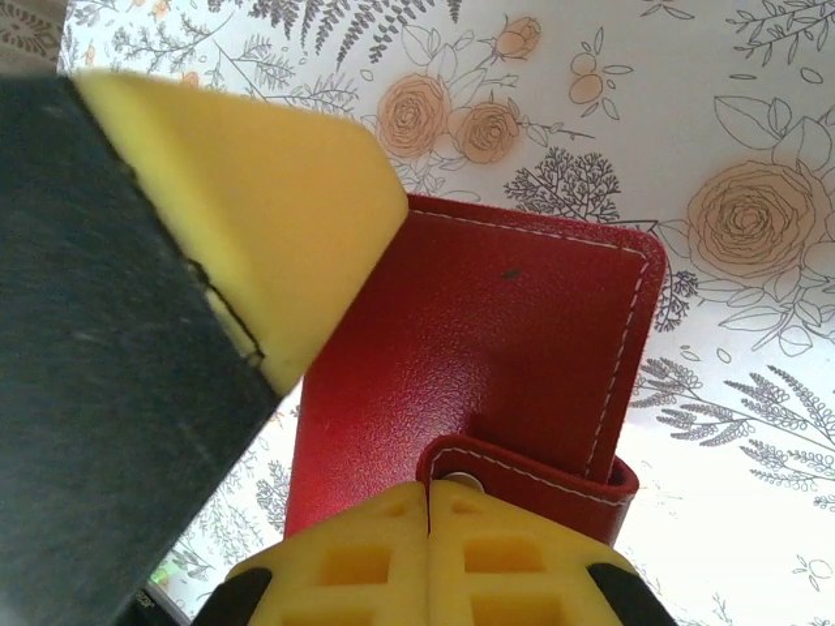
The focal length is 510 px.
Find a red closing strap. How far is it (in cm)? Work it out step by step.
Pixel: (590, 507)
Opposite edges: (432, 442), (628, 506)
Size in the image = √((628 − 432)² + (506 − 442)²) = 206 px
True size ≈ 3.5 cm
Distance from the camera = focal length × true size ÷ size in the image = 510 × 3.5 ÷ 206 = 8.7 cm
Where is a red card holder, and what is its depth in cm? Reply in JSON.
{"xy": [483, 357], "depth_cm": 9.3}
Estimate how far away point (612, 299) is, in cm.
8.4
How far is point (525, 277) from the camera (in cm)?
8.8
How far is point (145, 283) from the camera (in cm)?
4.7
